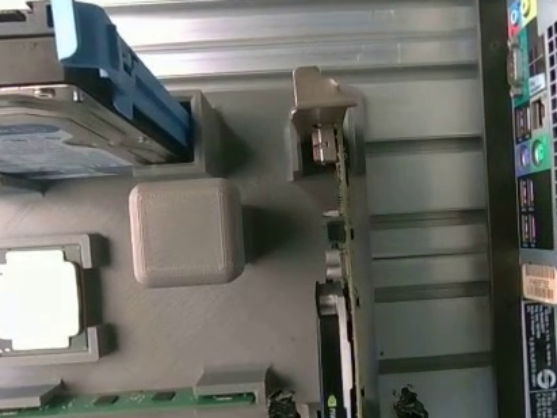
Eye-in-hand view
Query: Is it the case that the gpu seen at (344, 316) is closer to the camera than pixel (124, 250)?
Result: Yes
